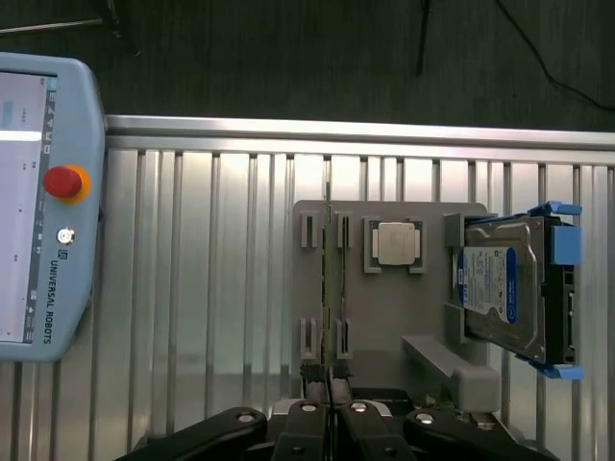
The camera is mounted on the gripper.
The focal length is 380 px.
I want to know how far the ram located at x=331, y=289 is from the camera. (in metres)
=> 0.396 metres.
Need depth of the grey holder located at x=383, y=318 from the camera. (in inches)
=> 15.6 inches.
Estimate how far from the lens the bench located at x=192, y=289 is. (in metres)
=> 0.399 metres.
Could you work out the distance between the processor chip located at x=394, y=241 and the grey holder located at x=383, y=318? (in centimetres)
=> 8.2 centimetres.
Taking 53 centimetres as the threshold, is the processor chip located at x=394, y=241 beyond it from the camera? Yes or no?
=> No.
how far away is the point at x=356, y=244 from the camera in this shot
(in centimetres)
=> 39.8 centimetres.
